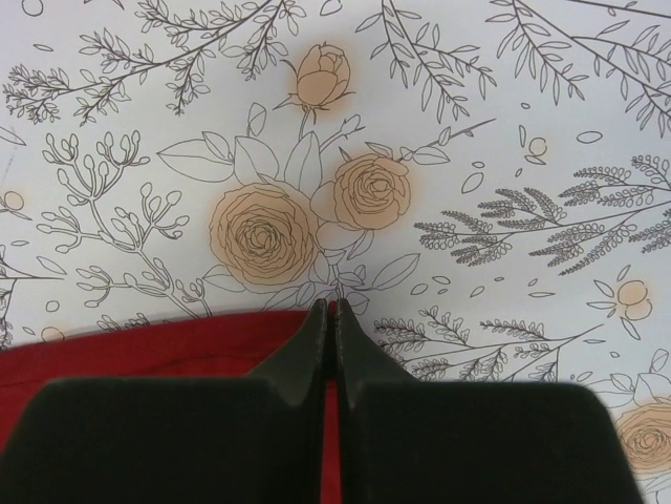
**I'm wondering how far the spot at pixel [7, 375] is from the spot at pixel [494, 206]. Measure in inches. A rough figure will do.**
8 inches

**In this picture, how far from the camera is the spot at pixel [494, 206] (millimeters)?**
142 millimeters

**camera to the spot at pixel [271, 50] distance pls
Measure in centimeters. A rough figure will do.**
13 centimeters

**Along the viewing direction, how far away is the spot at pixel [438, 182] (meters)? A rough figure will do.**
0.14 meters

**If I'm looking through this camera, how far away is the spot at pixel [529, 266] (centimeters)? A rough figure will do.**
15 centimeters

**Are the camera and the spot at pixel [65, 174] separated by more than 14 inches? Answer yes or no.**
No

